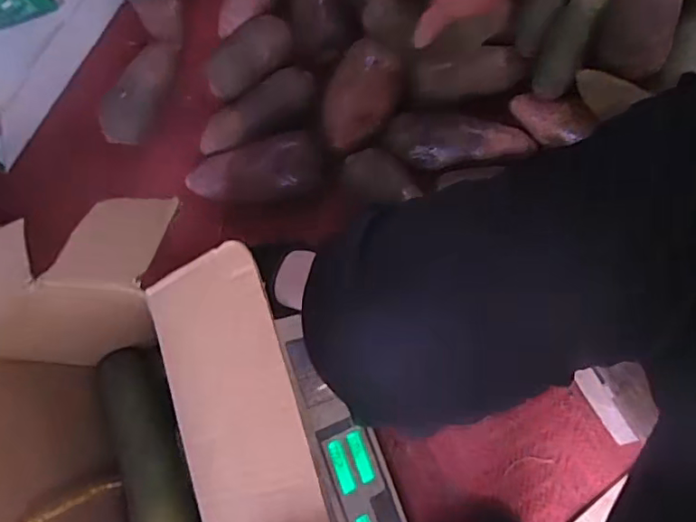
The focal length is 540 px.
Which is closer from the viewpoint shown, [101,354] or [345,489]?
[101,354]

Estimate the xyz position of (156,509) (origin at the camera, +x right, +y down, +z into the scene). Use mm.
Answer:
(-157, 205, 442)

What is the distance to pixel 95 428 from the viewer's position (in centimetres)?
44.2

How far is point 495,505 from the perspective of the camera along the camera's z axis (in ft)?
2.095

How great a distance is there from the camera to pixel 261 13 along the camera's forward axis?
2.456 feet

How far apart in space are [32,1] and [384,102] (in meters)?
0.418

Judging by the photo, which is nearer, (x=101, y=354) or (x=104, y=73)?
(x=101, y=354)

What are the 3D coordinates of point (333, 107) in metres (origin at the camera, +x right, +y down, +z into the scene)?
(-0.019, -0.193, 0.677)

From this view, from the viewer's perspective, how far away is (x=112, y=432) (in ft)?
1.492

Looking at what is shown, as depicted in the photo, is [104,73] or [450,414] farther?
[104,73]

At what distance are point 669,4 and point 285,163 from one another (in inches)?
18.84

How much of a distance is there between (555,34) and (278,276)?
1.438ft

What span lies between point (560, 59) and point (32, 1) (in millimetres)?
612

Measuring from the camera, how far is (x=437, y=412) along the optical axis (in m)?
0.273

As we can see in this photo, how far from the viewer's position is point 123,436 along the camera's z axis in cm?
46.0

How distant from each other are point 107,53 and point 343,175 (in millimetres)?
389

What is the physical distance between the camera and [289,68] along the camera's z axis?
68.0cm

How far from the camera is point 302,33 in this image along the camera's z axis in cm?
69.6

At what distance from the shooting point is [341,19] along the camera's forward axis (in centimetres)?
69.0

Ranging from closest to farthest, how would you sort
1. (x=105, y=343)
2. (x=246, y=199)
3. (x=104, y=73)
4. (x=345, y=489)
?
1. (x=105, y=343)
2. (x=345, y=489)
3. (x=246, y=199)
4. (x=104, y=73)

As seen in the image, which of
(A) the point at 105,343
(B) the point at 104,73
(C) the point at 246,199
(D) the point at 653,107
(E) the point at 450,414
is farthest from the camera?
(B) the point at 104,73

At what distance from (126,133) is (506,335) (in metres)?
0.599

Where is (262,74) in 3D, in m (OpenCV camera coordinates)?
(-0.108, -0.237, 0.680)
